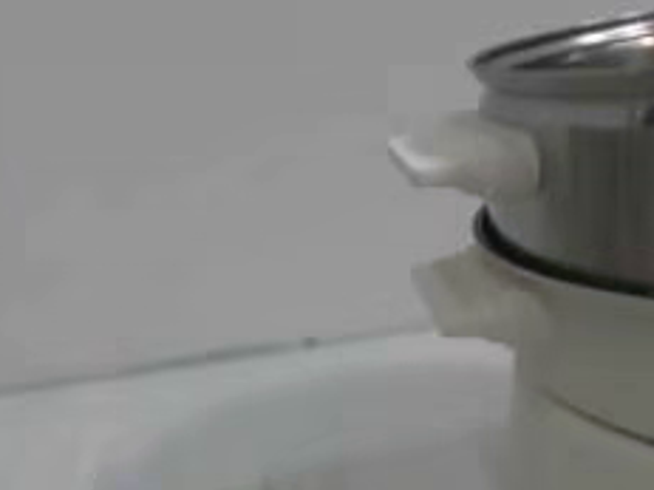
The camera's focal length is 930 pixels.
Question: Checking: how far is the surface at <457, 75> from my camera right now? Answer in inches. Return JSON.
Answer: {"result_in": 27.1}

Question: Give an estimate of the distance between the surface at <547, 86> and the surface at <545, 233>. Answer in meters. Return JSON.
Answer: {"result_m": 0.054}

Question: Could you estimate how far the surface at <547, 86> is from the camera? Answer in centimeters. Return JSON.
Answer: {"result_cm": 32.7}

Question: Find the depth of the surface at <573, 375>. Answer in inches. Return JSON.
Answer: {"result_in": 13.8}

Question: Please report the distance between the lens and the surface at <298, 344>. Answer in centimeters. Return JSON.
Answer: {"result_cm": 72.3}

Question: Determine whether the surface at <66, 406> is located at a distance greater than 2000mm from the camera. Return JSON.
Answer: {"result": false}

